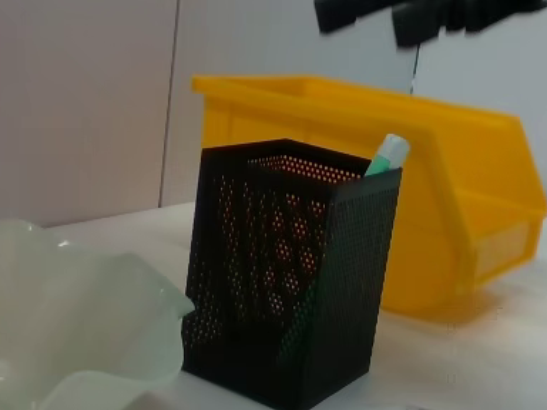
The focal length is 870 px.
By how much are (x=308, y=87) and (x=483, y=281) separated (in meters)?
0.24

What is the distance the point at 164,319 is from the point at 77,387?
0.08 metres

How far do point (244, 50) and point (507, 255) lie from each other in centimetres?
31.4

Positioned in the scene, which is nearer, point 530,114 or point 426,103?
point 426,103

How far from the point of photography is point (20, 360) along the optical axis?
0.41 metres

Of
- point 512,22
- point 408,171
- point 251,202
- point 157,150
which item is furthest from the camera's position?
point 512,22

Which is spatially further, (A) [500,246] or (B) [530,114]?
(B) [530,114]

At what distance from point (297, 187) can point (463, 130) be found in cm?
27.4

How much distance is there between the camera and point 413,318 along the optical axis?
21.08 inches

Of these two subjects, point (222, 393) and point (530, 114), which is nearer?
point (222, 393)

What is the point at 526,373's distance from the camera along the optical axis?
0.47 metres

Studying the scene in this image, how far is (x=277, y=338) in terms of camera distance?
394 mm

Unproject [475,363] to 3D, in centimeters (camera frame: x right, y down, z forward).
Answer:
(11.2, 8.8, 47.9)

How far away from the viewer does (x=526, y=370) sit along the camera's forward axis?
1.569ft

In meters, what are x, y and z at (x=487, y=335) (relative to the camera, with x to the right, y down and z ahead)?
(0.130, 0.079, 0.522)

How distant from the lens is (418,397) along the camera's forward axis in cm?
42.9

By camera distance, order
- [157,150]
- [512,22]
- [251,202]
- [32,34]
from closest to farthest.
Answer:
1. [251,202]
2. [32,34]
3. [157,150]
4. [512,22]

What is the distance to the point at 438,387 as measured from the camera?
442mm

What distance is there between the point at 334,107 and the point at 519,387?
0.20 m

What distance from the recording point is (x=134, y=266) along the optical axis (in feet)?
1.31

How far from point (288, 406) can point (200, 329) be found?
57 millimetres

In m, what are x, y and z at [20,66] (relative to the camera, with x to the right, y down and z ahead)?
(-0.164, -0.091, 0.579)

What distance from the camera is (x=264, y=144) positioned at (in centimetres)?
44.2
